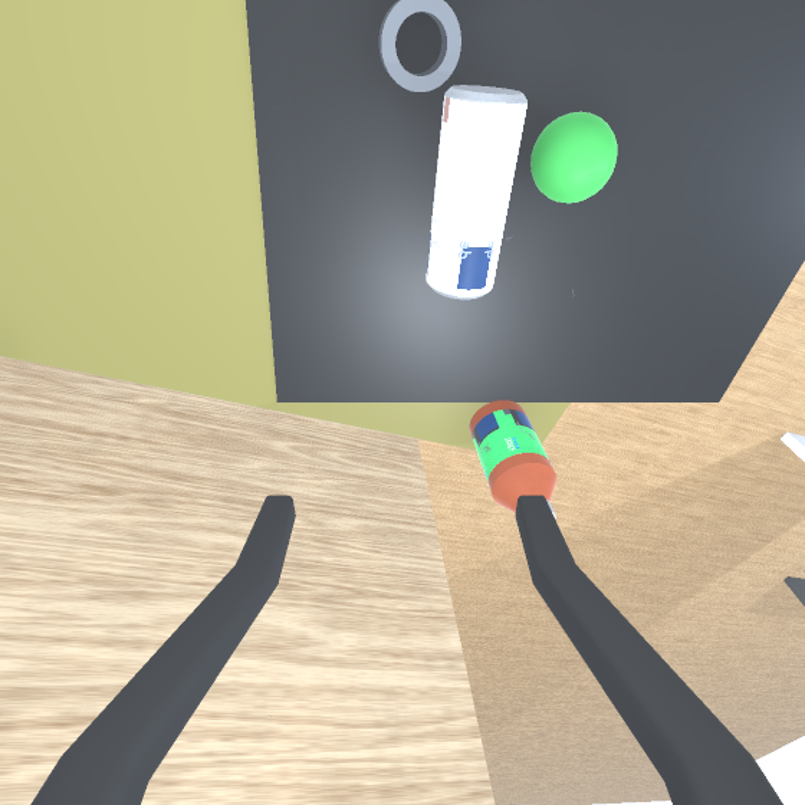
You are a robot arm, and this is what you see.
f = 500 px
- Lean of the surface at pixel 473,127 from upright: 64 deg
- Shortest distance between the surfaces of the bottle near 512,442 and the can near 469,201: 14.3 centimeters
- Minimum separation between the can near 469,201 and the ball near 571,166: 1.3 centimeters
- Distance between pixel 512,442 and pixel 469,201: 22.1 centimeters
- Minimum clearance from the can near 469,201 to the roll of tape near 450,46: 0.5 centimeters
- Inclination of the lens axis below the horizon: 52 deg
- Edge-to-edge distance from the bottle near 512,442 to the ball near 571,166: 20.4 centimeters
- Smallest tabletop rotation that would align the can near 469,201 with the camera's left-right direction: 86 deg
